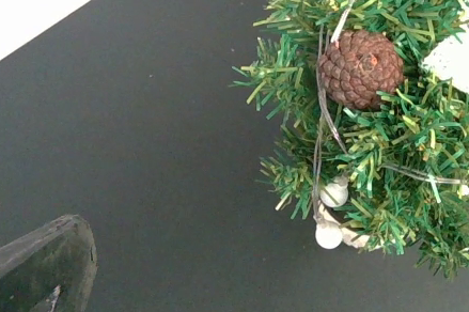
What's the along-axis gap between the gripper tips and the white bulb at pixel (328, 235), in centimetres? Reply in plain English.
The white bulb at pixel (328, 235) lies ahead of the gripper tips, along the gripper axis, by 10.7 cm.
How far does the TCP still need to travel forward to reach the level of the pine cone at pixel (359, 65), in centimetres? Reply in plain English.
Along the gripper's pointing direction, the pine cone at pixel (359, 65) lies ahead of the fingertips by 10.6 cm.
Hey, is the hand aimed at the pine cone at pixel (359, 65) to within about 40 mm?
Yep
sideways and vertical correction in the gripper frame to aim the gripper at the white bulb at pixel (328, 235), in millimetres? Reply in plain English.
The sideways and vertical offset from the gripper's axis to the white bulb at pixel (328, 235) is 20 mm right and 102 mm down.
